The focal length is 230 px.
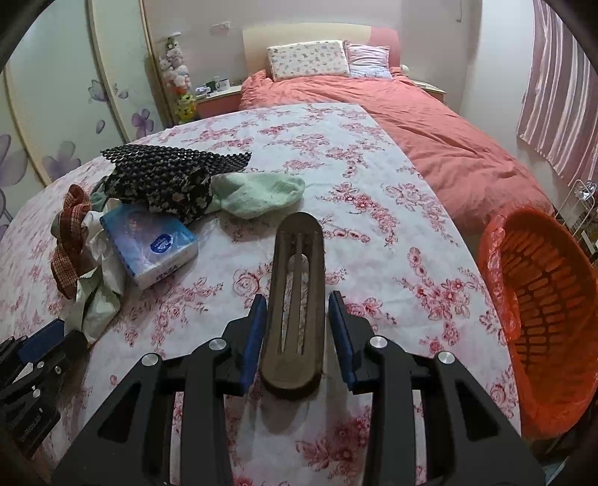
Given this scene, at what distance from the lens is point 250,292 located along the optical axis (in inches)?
5.40

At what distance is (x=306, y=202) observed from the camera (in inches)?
7.32

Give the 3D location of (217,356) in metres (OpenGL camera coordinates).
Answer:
(-0.028, -0.039, -0.069)

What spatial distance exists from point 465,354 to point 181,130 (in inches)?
18.07

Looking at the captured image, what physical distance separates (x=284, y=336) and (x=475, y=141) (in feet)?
4.21

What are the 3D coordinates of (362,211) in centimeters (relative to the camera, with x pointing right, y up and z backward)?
(5.0, 2.6, -17.7)

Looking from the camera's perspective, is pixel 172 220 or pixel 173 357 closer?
pixel 173 357

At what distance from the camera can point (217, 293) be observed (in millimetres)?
138

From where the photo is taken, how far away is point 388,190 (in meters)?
0.19

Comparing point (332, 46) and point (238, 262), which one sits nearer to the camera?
point (238, 262)

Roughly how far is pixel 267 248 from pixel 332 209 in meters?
0.06

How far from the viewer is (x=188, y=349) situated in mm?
114

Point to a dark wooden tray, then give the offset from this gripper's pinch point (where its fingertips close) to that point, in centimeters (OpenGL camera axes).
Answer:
(297, 295), offset (-0.2, 0.9, 0.8)

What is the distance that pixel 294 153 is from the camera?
0.780 ft

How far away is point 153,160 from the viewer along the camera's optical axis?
131mm

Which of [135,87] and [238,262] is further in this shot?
[135,87]

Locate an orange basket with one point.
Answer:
(542,307)

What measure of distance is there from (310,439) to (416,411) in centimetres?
5.7

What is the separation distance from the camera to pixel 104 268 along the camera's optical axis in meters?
0.12
